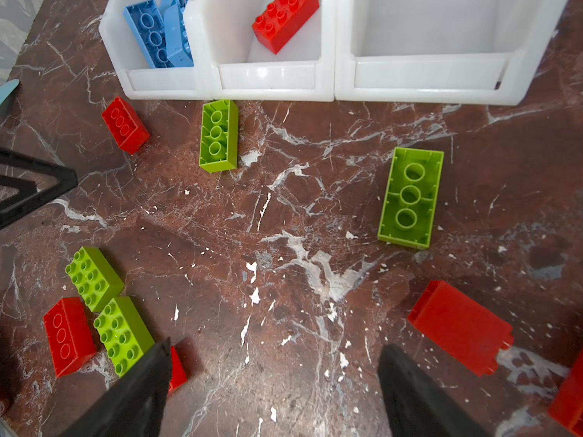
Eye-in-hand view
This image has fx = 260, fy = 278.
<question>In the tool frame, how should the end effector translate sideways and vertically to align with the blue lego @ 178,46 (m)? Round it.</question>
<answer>0.09 left; 0.10 up</answer>
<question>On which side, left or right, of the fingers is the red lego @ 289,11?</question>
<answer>right</answer>
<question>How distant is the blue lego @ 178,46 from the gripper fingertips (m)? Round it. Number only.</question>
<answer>0.28</answer>
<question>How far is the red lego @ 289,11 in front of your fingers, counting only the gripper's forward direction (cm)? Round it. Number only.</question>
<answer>25</answer>
